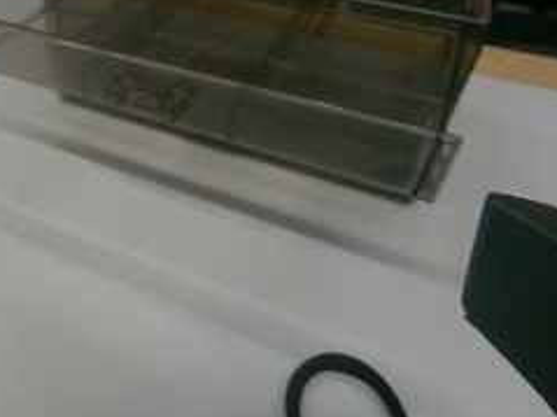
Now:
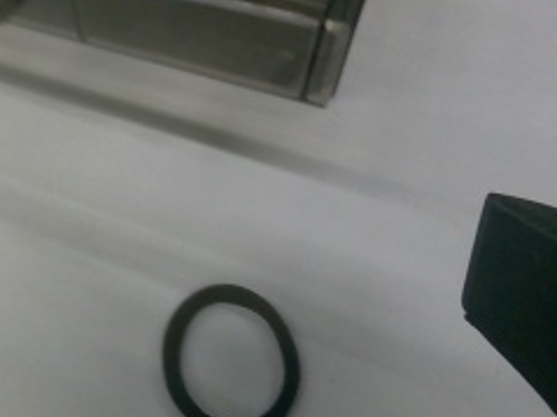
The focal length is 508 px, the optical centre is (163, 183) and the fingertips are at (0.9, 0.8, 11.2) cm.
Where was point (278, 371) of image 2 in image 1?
out of view
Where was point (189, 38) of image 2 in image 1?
[324, 141]
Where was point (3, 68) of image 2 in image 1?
[124, 162]
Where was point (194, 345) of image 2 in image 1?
[310, 407]
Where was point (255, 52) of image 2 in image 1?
[378, 155]
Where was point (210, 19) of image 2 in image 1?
[345, 128]
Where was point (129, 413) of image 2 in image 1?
out of view
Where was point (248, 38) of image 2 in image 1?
[374, 144]
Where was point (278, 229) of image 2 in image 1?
[377, 311]
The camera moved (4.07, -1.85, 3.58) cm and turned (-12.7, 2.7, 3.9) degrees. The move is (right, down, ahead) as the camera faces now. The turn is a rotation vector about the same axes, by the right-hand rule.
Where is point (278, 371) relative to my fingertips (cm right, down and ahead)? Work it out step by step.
In image 1: out of view, so can't triangulate
Depth ≈ 17.0 cm
Right of the camera = (x - centre x) × depth / focal length = (278 - 163) × 17.0 / 508 = 3.8 cm
Down from the camera = (y - centre y) × depth / focal length = (371 - 183) × 17.0 / 508 = 6.3 cm
Offset = (right, down, depth) - fingertips = (3.8, 6.3, 17.0) - (0.9, 0.8, 11.2) = (2.9, 5.5, 5.8) cm
Would the fingertips close on that exact spot? no
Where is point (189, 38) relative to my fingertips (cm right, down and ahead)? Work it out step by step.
In image 1: (324, 141)
Lens distortion: small
Without the rotation = (324, 141) rotated by (12.7, -2.7, -3.9) degrees = (298, 14)
Parallax in x = 298 - 189 = 109 px
Pixels from centre = 298 - 163 = 135 px
Depth = (focal length × move right - pixels from centre × move ahead) / parallax = (508 × 4.07 - 135 × 3.58) / 109 = (2067.56 - 483.3) / 109 = 1584.26 / 109 = 14.5 cm
Right of the camera = (x - centre x) × depth / focal length = (189 - 163) × 14.5 / 508 = 0.7 cm
Down from the camera = (y - centre y) × depth / focal length = (38 - 183) × 14.5 / 508 = -4.1 cm
Offset = (right, down, depth) - fingertips = (0.7, -4.1, 14.5) - (0.9, 0.8, 11.2) = (-0.2, -4.9, 3.3) cm
Would the fingertips close on that exact spot? no
